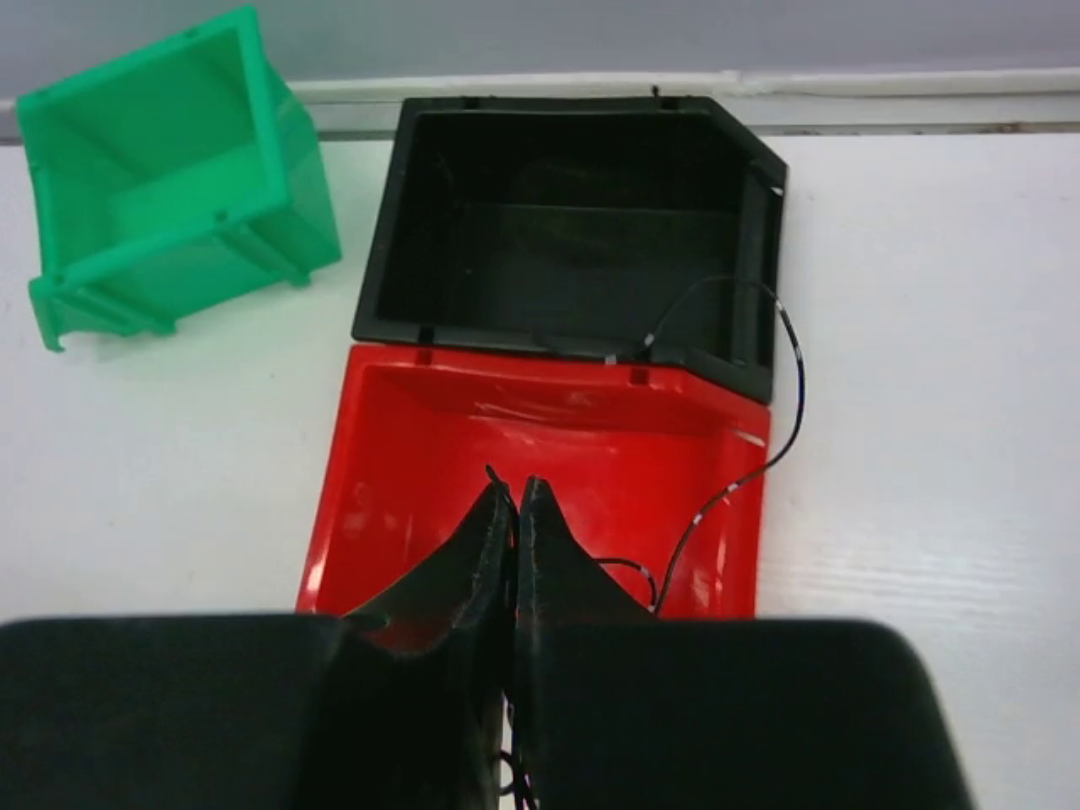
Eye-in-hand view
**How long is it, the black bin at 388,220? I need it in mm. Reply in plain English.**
I'd guess 179 mm.

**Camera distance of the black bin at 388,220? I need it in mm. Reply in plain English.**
I'd say 293 mm.

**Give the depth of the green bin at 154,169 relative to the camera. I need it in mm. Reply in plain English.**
The depth is 411 mm.

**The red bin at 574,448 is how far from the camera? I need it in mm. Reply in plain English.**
It's about 331 mm away.

